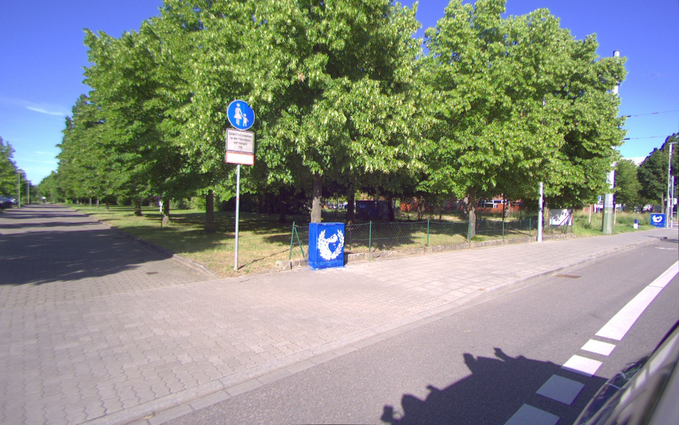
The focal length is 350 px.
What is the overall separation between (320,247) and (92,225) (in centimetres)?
1705

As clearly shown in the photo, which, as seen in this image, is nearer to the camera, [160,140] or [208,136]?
[208,136]

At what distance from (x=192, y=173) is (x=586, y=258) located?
1421 centimetres

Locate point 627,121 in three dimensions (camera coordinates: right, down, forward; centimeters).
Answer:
(1353, -386, 1622)

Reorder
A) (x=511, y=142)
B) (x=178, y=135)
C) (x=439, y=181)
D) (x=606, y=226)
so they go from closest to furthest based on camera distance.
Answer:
(x=178, y=135) → (x=511, y=142) → (x=439, y=181) → (x=606, y=226)

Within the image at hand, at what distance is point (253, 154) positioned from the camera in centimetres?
750

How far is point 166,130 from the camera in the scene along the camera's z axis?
11.8 m

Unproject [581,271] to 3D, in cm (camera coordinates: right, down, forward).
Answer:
(631, 156, 897)

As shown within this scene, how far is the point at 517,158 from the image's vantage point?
1228 centimetres

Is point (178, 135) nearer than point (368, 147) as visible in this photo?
No

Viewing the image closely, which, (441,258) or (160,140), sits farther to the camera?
(160,140)

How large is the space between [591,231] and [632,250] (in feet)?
27.2

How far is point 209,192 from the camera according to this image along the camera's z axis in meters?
13.4

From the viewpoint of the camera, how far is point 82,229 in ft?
54.5

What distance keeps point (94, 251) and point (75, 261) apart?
1787 millimetres

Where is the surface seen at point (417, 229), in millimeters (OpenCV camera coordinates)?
(4332, 1066, 18393)

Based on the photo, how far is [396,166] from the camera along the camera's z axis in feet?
26.6

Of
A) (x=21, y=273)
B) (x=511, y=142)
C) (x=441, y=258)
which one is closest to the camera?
(x=21, y=273)

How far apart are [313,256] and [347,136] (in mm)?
2922

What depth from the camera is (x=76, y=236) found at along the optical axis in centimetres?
1356

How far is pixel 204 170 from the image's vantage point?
8.04 meters

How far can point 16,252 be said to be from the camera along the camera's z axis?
29.1 feet

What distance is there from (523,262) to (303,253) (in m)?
5.91
